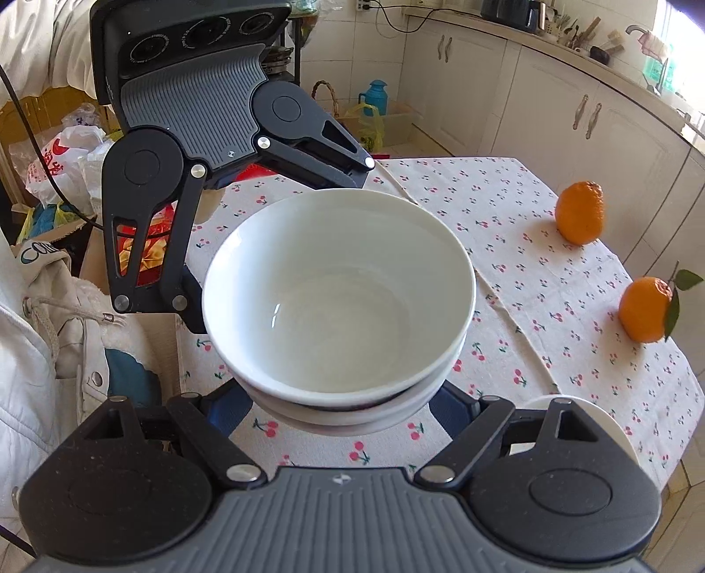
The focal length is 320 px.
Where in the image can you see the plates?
[606, 421]

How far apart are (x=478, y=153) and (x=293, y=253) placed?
4.910 ft

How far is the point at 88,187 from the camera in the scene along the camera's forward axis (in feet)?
2.137

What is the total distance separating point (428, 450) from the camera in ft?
0.713

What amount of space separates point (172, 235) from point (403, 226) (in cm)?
10.5

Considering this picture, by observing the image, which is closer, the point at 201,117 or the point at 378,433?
the point at 201,117

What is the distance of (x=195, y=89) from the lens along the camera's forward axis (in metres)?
0.129

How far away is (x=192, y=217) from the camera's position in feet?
0.453

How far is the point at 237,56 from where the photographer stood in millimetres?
130

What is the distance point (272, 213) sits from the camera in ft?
0.456

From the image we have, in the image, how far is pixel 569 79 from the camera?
714 millimetres

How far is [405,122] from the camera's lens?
163.9cm

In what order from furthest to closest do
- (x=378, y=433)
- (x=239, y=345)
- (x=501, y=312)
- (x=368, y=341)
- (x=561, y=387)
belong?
(x=501, y=312)
(x=561, y=387)
(x=378, y=433)
(x=368, y=341)
(x=239, y=345)

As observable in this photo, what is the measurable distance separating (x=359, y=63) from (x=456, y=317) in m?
1.943

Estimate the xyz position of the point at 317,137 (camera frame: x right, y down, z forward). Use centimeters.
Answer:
(-1.4, -9.7, 17.5)

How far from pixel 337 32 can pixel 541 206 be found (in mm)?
1606

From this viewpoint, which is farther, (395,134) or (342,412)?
(395,134)

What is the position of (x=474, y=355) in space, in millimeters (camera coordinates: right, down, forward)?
(117, 46, 270)
